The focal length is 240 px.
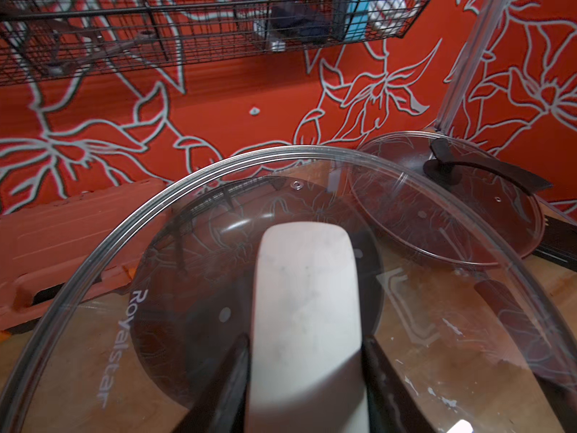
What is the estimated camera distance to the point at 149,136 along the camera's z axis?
0.443 meters

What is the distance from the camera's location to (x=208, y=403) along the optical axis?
0.069m

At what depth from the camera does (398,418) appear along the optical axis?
65mm

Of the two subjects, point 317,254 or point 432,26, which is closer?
point 317,254

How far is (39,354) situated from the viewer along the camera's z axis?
137mm

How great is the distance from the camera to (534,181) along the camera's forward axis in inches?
10.77

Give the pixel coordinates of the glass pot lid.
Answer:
(442, 285)

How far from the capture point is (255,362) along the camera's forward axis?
0.083 meters

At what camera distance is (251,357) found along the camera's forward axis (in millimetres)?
84

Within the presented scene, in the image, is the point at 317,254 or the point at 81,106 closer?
the point at 317,254

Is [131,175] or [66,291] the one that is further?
[131,175]

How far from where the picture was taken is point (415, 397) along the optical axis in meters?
0.218

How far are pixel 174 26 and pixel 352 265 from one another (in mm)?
390

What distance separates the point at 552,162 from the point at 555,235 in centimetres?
23.7

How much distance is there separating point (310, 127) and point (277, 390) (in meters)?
0.544

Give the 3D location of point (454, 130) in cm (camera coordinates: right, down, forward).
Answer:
(51.7, -25.2, 71.1)

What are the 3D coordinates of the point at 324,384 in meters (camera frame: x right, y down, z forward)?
(0.012, 0.051, 0.080)

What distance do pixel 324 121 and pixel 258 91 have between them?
176 mm
